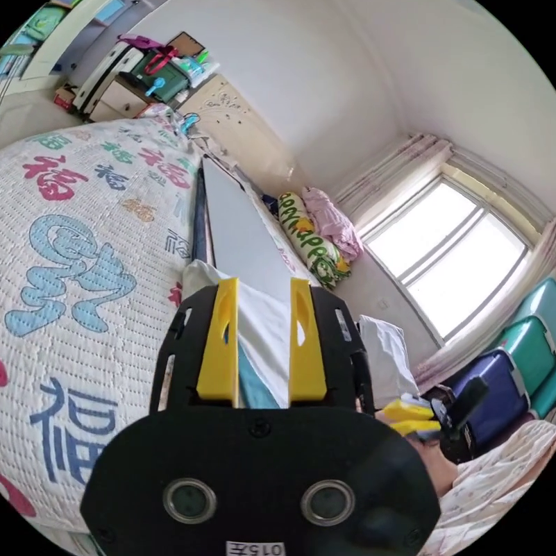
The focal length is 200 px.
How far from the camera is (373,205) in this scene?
288.3 centimetres

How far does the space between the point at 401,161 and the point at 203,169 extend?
11.380 ft

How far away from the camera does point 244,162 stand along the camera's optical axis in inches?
109.74

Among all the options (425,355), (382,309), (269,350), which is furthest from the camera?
(382,309)

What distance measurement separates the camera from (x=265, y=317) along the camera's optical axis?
23.32 inches

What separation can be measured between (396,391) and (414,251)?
2.573 m

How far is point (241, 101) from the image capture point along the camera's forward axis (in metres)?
2.130

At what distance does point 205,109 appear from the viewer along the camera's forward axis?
2.013m

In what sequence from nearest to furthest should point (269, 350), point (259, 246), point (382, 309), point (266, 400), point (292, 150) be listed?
point (266, 400), point (269, 350), point (259, 246), point (382, 309), point (292, 150)

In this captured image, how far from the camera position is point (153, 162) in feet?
2.351

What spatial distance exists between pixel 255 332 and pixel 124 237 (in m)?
0.408

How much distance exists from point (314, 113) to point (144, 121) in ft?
9.204

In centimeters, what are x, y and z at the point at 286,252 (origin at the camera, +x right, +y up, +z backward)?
(7.8, 23.5, -178.3)

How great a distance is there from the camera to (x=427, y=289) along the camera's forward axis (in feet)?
7.736

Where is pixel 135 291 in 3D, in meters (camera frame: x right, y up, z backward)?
(-0.277, -0.026, -0.316)

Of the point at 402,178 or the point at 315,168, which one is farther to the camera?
the point at 315,168

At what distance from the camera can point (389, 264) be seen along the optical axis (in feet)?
9.425

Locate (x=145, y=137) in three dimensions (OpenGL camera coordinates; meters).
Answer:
(-0.755, 0.818, -0.786)

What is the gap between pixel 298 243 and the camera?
2429 millimetres

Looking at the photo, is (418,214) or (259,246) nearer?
(259,246)

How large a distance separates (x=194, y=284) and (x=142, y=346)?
20.5cm

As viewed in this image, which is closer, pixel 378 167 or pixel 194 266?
pixel 194 266

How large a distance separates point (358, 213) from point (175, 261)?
319.0 centimetres
